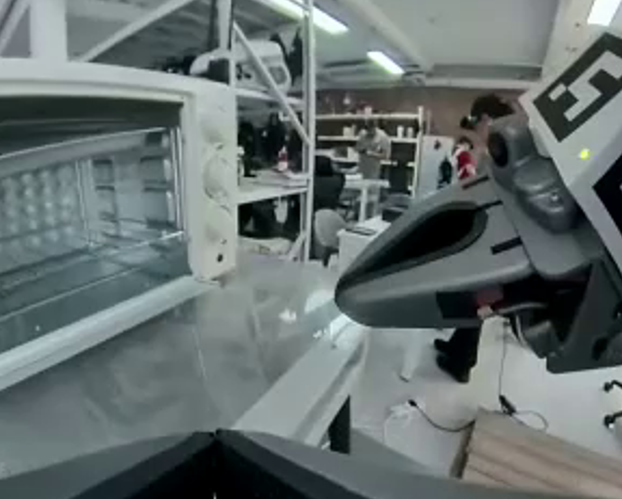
From the camera, how far is the point at (484, 374)?
190.0 centimeters
Report the depth value at the point at (502, 156).
16.4 centimeters
is the point at (29, 87) behind the point at (147, 277) depth-wise
No
